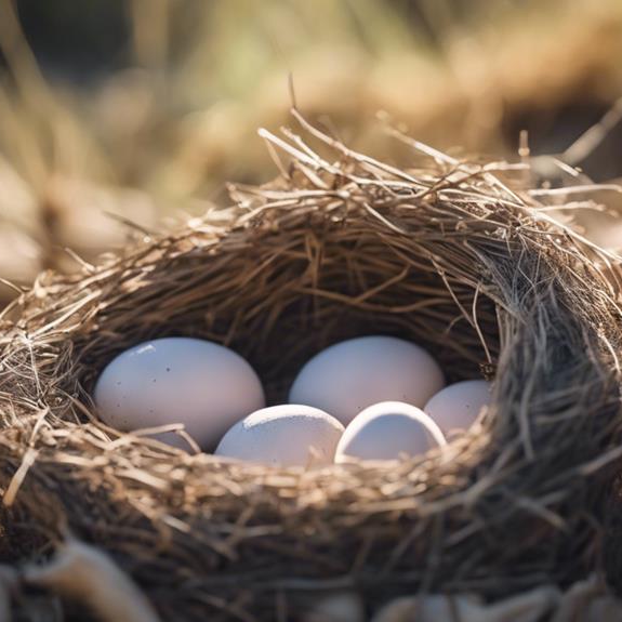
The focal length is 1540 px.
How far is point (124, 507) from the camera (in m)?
0.410
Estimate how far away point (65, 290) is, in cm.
51.9
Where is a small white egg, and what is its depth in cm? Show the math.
Position in the image: (179, 387)
Edges: (96, 387), (262, 389)
Size in pixels = sqrt((262 - 96)**2 + (389 - 387)**2) = 166 px
Actual size ~ 5.3 cm
Distance = focal length * actual size / size in pixels = 1540 * 5.3 / 166 = 49.2 cm
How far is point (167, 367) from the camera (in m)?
0.494
